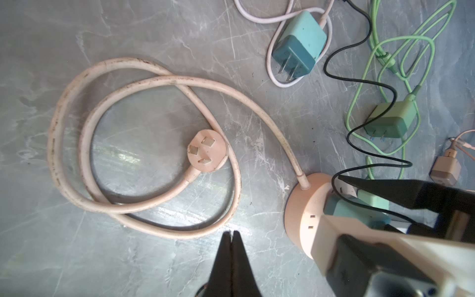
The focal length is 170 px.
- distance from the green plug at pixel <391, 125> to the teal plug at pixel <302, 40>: 6.6 in
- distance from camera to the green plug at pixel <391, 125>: 8.7 in
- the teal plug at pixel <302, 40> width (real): 1.7 in
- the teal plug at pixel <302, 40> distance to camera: 6.5 in
